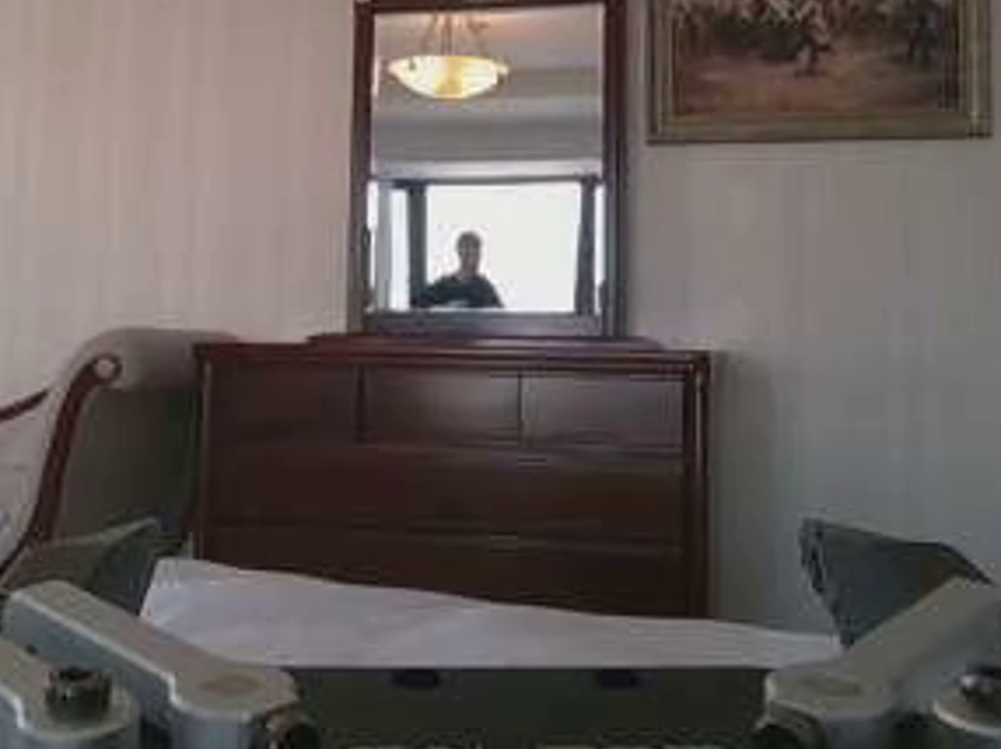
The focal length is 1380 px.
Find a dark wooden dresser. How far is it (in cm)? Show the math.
Position in the image: (449, 474)
Endpoints: (199, 448), (709, 483)
Size in pixels = sqrt((709 - 199)^2 + (483 - 448)^2) = 511 px
Real size: about 113.2 cm
Distance from the camera = focal length * real size / size in pixels = 1380 * 113.2 / 511 = 305.7 cm
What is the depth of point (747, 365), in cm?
326.5
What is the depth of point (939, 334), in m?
3.15
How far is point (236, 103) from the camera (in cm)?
367.2
